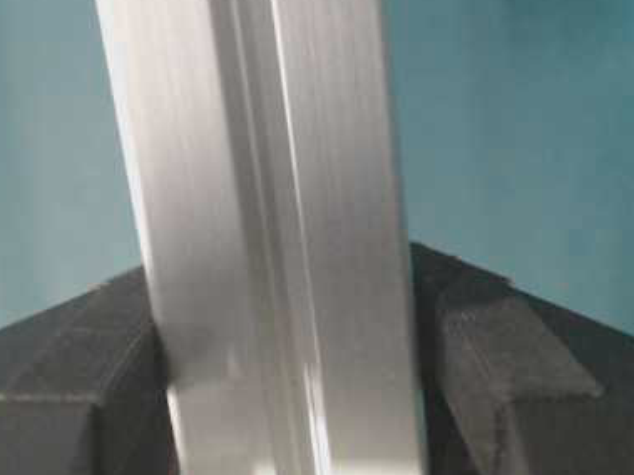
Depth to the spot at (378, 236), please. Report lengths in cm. 11.4
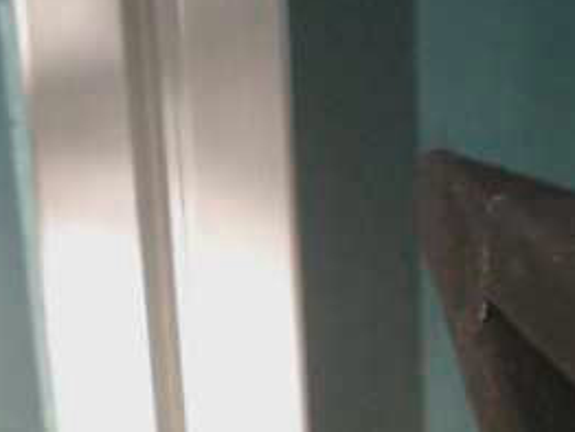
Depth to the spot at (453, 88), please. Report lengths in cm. 21.0
